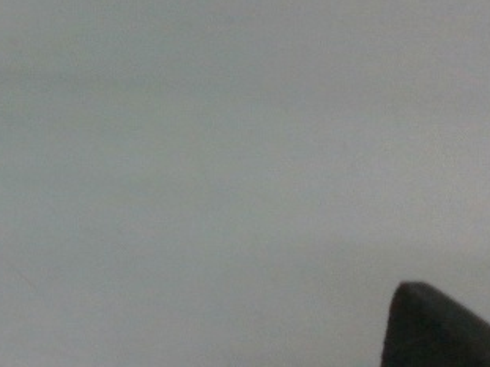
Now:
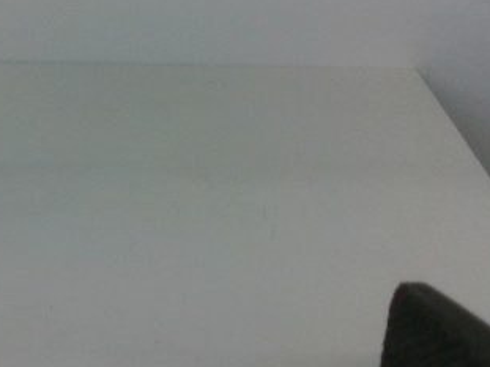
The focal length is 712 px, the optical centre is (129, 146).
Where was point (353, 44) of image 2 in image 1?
out of view
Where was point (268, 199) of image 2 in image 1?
[347, 128]
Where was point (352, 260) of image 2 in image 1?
[433, 200]
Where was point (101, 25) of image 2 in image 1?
out of view
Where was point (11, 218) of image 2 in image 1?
[81, 133]
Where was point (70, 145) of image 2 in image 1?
[141, 59]
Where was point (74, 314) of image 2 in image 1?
[141, 237]
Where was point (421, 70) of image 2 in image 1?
out of view
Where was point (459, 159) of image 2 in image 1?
out of view
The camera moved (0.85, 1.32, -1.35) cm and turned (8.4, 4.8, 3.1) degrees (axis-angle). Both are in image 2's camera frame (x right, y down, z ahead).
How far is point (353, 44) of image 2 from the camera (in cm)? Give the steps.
Same point in image 1: out of view, so can't triangulate
Depth ~ 63.2 cm
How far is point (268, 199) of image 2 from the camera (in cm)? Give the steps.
Same point in image 1: (347, 128)
Lens distortion: small
Without the rotation = (347, 128) rotated by (-8.4, -4.8, -3.1) degrees = (286, 222)
Shift in y = 222 - 199 = 23 px
Pixels from centre = 222 - 146 = 76 px
Depth = (focal length * move down - pixels from centre * move ahead) / shift = (712 * 1.32 - 76 * (-1.35)) / 23 = (939.84 - (-102.6)) / 23 = 1042.44 / 23 = 45.3 cm
